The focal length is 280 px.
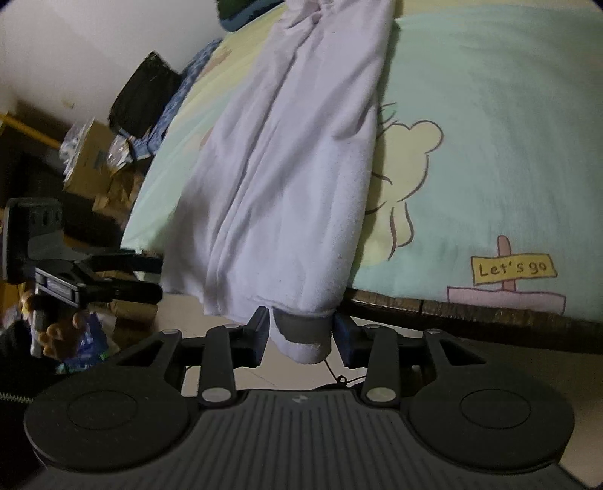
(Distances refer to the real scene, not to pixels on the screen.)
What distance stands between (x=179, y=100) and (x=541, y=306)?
33.77 inches

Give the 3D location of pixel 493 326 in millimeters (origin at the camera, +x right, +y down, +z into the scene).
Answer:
(93, 39, 110)

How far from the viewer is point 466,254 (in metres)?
0.128

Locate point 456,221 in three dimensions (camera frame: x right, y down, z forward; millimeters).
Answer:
(83, -14, 136)

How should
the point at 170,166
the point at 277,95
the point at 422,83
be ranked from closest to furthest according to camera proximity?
the point at 422,83
the point at 277,95
the point at 170,166

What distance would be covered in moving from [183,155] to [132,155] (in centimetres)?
55.9

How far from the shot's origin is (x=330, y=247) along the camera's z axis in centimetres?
15.8

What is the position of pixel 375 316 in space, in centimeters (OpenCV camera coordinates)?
(4.0, 3.9, 15.2)

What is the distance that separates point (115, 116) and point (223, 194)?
2.604 ft

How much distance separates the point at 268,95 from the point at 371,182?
17.5 centimetres

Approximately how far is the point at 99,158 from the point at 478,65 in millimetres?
1656

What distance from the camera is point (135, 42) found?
2.495ft

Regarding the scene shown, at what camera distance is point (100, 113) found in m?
1.310

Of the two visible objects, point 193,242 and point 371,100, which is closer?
point 371,100

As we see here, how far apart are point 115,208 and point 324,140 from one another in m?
1.609

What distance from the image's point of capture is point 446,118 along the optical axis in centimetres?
15.4

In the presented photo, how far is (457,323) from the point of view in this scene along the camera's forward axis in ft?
0.402

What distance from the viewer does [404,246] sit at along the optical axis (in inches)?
5.95

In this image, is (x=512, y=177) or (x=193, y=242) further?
(x=193, y=242)

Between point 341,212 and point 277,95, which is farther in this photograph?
point 277,95

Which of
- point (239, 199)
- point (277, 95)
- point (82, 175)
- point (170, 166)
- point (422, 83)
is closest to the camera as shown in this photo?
point (422, 83)

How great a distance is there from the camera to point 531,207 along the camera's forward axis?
0.363 ft

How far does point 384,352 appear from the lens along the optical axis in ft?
0.254
